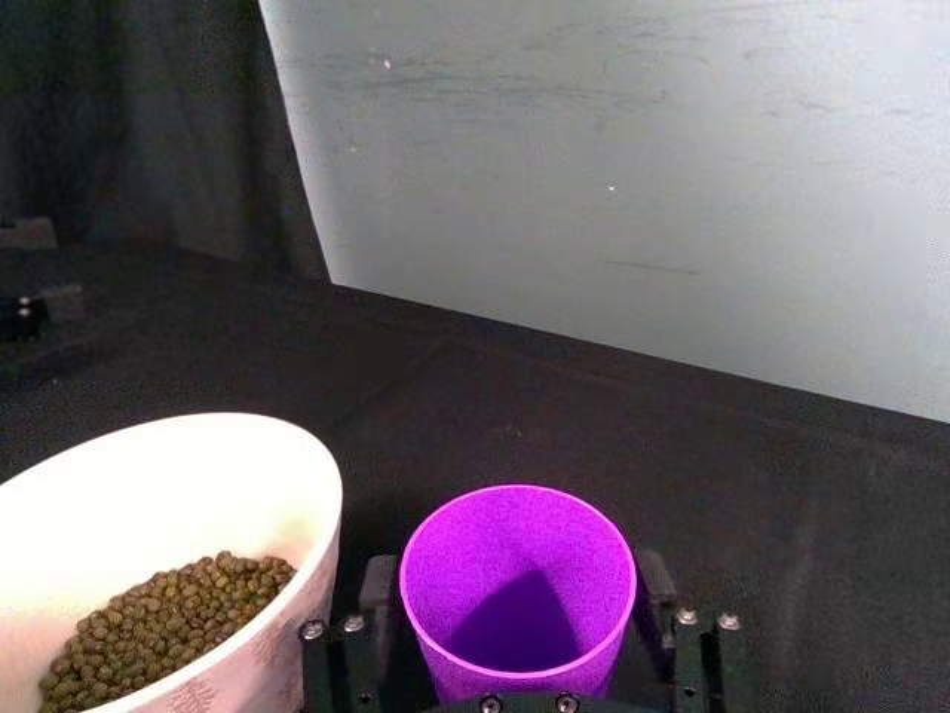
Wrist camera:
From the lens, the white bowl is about 0.231m away.
